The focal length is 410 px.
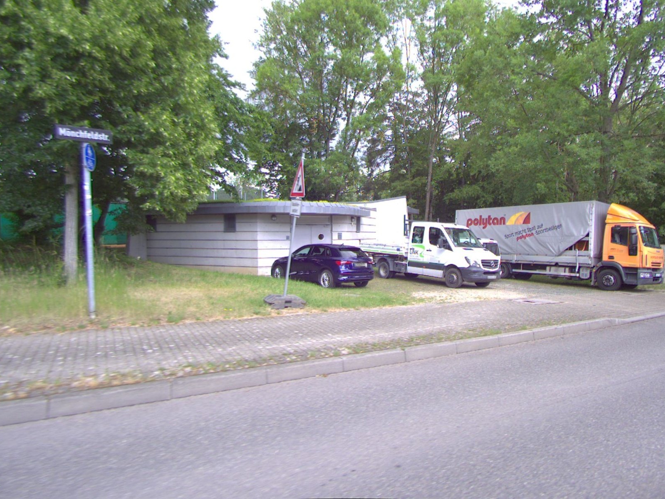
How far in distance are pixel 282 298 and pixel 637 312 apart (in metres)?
8.71

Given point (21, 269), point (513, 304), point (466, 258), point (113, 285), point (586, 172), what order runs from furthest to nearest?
1. point (586, 172)
2. point (466, 258)
3. point (21, 269)
4. point (513, 304)
5. point (113, 285)

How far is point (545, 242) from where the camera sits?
17896mm

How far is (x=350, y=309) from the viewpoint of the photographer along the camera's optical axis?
831 centimetres

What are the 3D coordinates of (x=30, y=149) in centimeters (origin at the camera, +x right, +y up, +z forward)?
(-538, 172, 759)

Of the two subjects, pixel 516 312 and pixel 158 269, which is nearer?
pixel 516 312

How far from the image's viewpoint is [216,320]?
22.8 feet

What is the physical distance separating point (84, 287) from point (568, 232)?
17.4 m

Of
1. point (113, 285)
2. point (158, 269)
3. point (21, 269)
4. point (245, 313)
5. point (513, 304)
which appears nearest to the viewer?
point (245, 313)

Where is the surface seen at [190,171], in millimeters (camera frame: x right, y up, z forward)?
(-2946, 1563, 8703)

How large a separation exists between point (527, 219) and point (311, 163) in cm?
1683

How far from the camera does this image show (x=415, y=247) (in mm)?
15811

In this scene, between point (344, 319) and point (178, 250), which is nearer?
point (344, 319)

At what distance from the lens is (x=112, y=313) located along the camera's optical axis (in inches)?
265

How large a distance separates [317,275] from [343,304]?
4.73 meters

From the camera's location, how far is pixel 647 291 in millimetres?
14887

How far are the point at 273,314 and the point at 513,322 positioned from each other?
4.50 meters

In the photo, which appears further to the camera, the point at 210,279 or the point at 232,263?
the point at 232,263

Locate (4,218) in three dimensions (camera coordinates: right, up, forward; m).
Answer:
(-12.46, 1.14, 16.18)

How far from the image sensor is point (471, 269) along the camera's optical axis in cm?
1403

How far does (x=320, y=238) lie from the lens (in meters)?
19.0

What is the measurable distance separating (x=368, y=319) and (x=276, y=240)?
11.3 meters

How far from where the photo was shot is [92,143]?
7.92m
